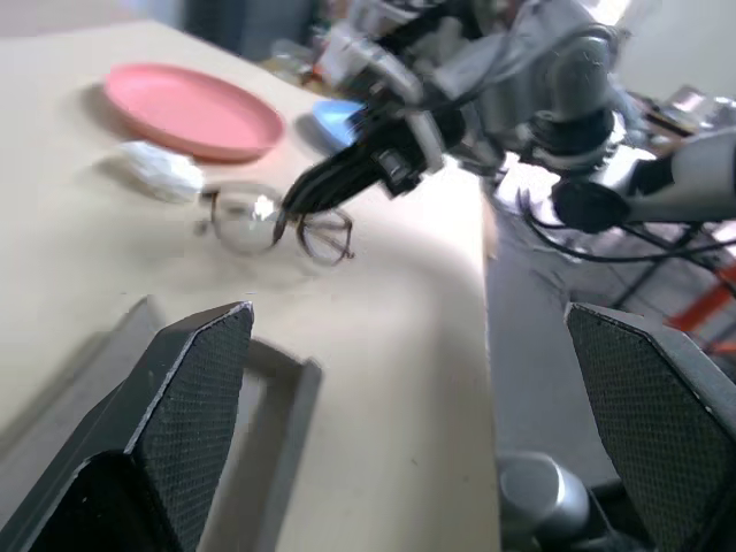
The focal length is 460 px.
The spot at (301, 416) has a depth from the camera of 9.4 in.
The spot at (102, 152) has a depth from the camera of 15.7 in.
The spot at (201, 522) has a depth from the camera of 2.8 in.
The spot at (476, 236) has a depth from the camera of 22.3 in.
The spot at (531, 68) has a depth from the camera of 11.3 in.
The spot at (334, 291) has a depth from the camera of 14.7 in.
